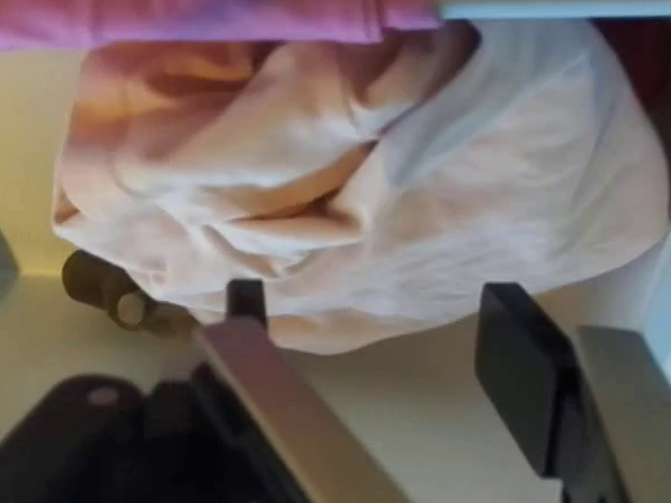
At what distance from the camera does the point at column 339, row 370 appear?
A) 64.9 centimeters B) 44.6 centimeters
B)
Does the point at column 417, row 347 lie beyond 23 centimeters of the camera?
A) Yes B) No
A)
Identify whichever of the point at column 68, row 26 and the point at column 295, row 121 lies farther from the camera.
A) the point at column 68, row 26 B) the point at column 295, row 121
B)
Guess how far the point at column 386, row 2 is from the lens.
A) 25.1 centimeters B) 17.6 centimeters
B)
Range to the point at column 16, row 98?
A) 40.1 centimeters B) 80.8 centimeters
A)
